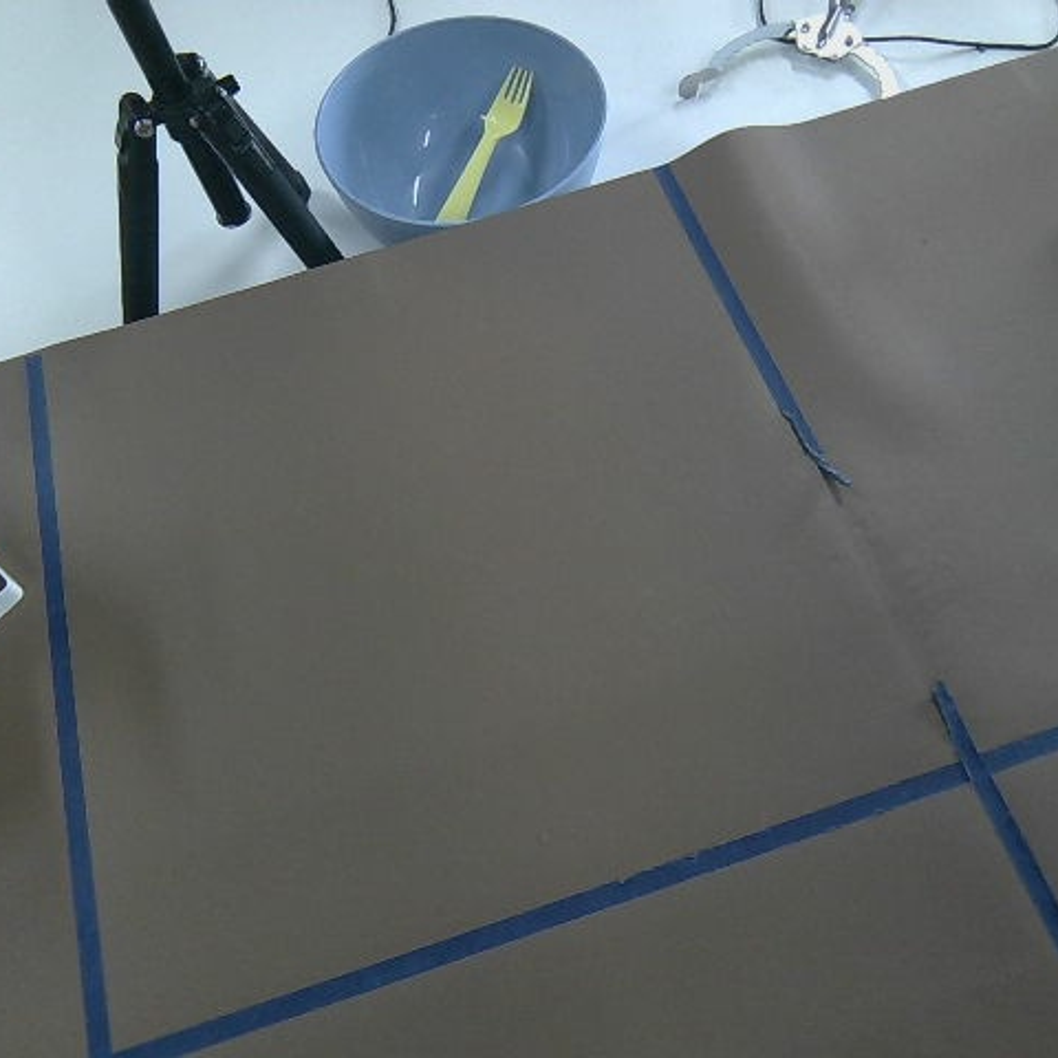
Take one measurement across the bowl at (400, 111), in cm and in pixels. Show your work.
Actual size ~ 19.3 cm
Edges: (321, 159), (600, 77)
Size in the image = sqrt((600 - 321)**2 + (159 - 77)**2) = 291 px
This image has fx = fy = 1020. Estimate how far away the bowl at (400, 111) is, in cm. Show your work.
Depth = focal length * actual size / size in the image = 1020 * 19.3 / 291 = 67.6 cm
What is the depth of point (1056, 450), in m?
0.53
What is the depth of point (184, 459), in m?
0.56
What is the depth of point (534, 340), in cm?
58.1
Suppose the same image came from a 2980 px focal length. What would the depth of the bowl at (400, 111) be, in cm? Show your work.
Depth = focal length * actual size / size in the image = 2980 * 19.3 / 291 = 197.6 cm
